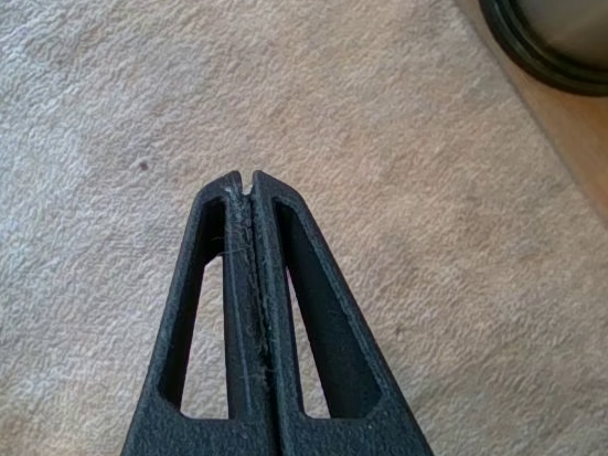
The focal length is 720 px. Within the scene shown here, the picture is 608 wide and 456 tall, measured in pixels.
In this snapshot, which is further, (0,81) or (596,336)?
(596,336)

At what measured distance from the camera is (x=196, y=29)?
664 mm

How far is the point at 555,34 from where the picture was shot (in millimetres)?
691

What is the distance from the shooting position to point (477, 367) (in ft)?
2.249

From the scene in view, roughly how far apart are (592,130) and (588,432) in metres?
0.276

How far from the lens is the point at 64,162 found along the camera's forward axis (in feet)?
2.063

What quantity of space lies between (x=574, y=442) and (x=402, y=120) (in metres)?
0.328

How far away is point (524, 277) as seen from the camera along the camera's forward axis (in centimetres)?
70.2

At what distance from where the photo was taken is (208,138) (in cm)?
65.7

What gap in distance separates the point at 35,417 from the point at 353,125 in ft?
1.272

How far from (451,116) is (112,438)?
1.395 ft

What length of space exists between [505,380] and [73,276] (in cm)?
39.9

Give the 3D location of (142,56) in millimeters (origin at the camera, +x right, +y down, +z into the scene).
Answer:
(-149, -156, 652)

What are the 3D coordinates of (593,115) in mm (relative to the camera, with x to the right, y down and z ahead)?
(264, -104, 732)

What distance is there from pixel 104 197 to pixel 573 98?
1.465 ft

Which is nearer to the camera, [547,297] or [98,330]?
[98,330]

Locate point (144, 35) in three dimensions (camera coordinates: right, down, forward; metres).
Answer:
(-0.148, -0.176, 0.654)

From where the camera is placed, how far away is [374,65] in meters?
0.694

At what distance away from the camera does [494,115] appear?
0.712 m

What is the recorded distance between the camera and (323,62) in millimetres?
684

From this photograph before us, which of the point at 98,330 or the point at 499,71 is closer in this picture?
the point at 98,330
